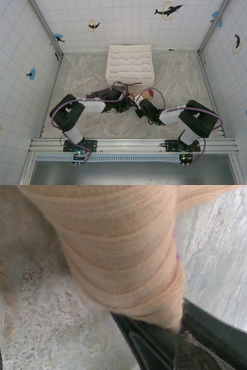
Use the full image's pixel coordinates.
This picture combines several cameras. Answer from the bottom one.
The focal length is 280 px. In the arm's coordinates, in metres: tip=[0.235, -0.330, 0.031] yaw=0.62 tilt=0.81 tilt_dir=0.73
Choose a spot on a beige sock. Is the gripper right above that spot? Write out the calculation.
Beige sock: pixel (106, 211)
Going straight down, the gripper lands at: (45, 323)
Offset right in the picture ≈ -0.004 m
Offset up in the picture ≈ 0.051 m
Picture right, in the arm's axes = (cos(yaw), sin(yaw)) = (cos(0.62), sin(0.62)) = (0.814, 0.581)
Picture up, in the arm's axes = (-sin(yaw), cos(yaw)) = (-0.581, 0.814)
Move = offset right · picture right + offset up · picture up = -0.004 · (0.814, 0.581) + 0.051 · (-0.581, 0.814) = (-0.033, 0.039) m
Target = tip + move = (0.235, -0.330) + (-0.033, 0.039) = (0.202, -0.291) m
Distance to move = √((-0.033)² + 0.039²) = 0.051 m
Lined up (within 0.02 m)? 0.051 ≥ 0.02, so no
